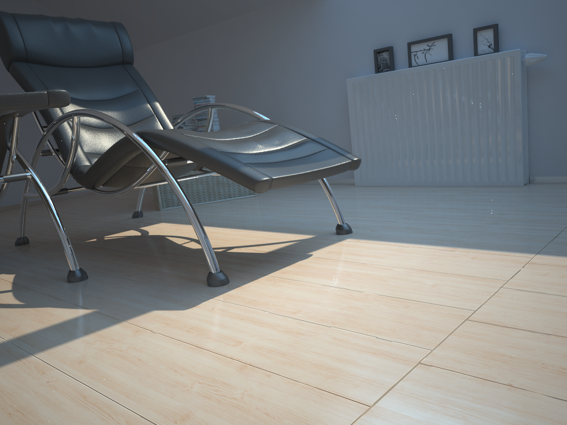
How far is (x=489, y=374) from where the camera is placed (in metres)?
0.94

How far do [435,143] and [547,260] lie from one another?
181 centimetres

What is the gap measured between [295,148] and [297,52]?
2.27m

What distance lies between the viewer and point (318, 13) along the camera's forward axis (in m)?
3.80

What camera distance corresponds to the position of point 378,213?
261 cm

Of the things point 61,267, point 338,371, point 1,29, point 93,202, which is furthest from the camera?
point 93,202

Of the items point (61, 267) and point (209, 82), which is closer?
point (61, 267)

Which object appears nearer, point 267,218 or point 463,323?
point 463,323

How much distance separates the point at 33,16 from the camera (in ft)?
8.62

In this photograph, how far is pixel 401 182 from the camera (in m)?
3.47

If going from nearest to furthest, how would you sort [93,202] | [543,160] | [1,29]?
[1,29]
[543,160]
[93,202]

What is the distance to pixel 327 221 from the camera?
2.55 m

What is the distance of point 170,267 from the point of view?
1.98 metres

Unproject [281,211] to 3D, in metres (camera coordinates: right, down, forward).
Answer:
(-0.01, -0.01, 3.01)

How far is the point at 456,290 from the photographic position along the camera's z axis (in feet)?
4.55

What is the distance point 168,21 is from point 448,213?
3.50 m

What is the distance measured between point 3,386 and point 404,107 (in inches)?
114

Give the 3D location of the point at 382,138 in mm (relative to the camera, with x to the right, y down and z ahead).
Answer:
(706, -528, 3506)

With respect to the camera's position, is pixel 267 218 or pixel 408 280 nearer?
pixel 408 280

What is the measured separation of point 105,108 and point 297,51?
1.86 m

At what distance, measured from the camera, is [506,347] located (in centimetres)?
103

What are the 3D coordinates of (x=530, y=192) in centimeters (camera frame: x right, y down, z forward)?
(138, -11, 274)

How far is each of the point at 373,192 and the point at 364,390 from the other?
8.27 feet
